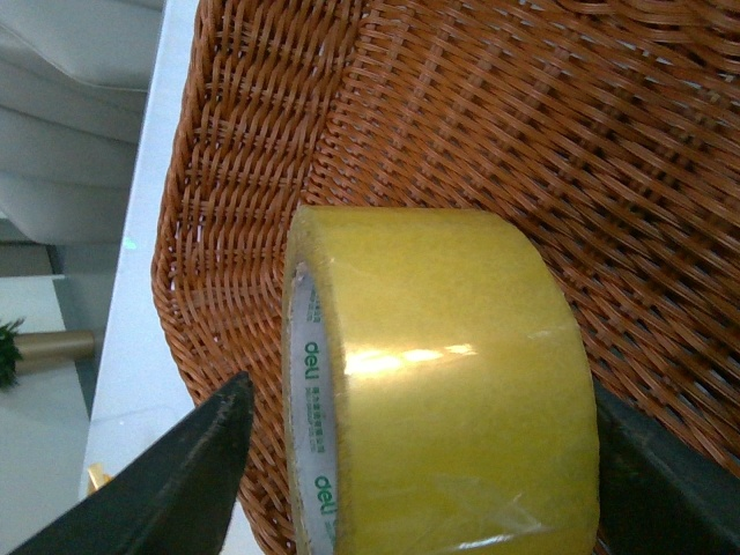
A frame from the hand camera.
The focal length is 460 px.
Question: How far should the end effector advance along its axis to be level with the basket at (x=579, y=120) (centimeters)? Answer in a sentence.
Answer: Along the gripper's pointing direction, the basket at (x=579, y=120) lies ahead of the fingertips by 6.8 centimeters.

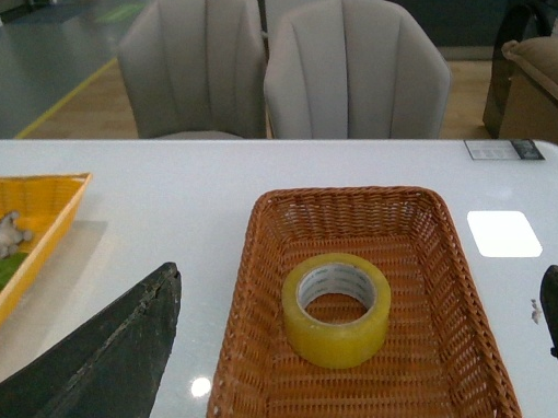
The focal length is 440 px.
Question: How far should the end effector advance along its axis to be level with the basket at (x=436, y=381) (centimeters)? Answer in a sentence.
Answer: Along the gripper's pointing direction, the basket at (x=436, y=381) lies ahead of the fingertips by 19.0 centimeters.

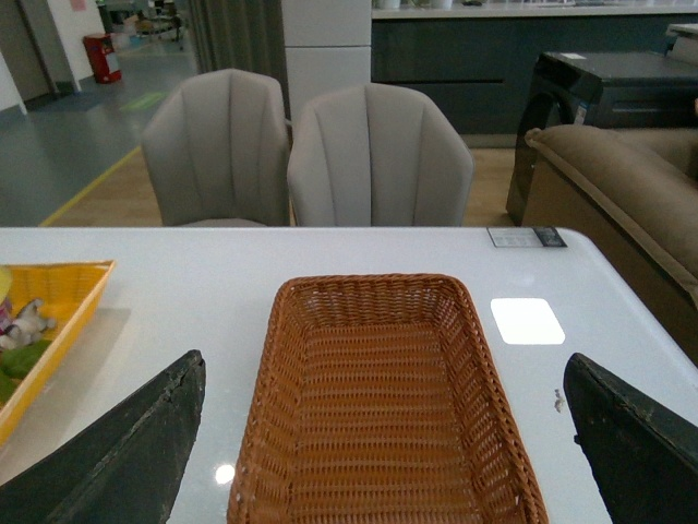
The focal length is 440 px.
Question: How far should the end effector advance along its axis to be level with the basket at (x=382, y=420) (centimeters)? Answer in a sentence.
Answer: Along the gripper's pointing direction, the basket at (x=382, y=420) lies ahead of the fingertips by 24.4 centimeters.

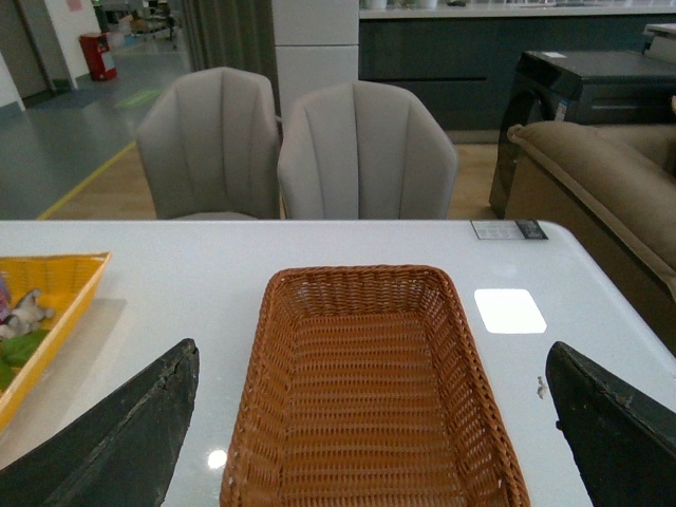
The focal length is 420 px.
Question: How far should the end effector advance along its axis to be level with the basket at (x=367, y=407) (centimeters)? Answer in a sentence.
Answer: Along the gripper's pointing direction, the basket at (x=367, y=407) lies ahead of the fingertips by 24.4 centimeters.

